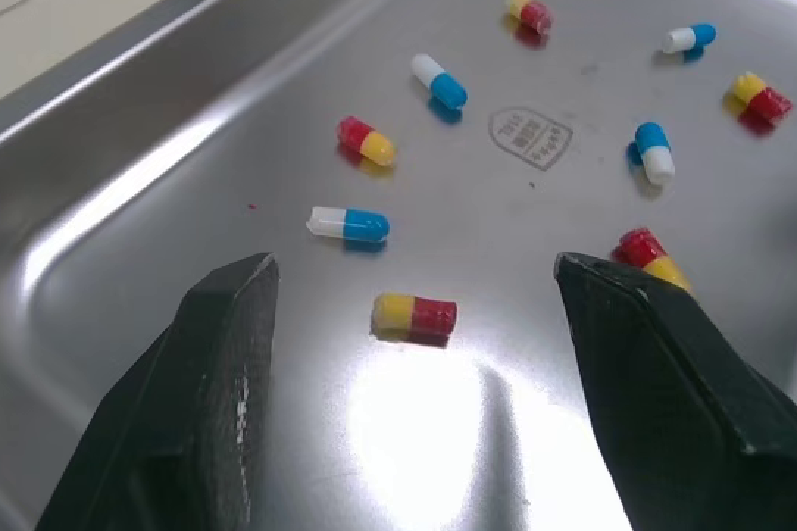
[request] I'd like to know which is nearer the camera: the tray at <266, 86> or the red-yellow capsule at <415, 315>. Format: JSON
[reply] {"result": "red-yellow capsule"}
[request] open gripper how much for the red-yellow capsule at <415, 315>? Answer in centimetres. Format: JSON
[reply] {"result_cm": 1.1}
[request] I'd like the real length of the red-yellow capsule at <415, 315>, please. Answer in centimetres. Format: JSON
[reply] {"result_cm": 1.9}
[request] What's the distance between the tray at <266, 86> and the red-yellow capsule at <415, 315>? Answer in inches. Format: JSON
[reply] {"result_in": 3.4}
